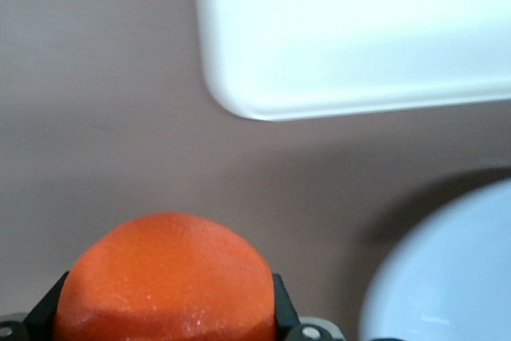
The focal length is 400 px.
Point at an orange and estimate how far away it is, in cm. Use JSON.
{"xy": [165, 313], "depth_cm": 10.9}
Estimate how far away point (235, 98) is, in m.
0.267
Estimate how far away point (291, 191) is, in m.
0.287
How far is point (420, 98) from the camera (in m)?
0.258
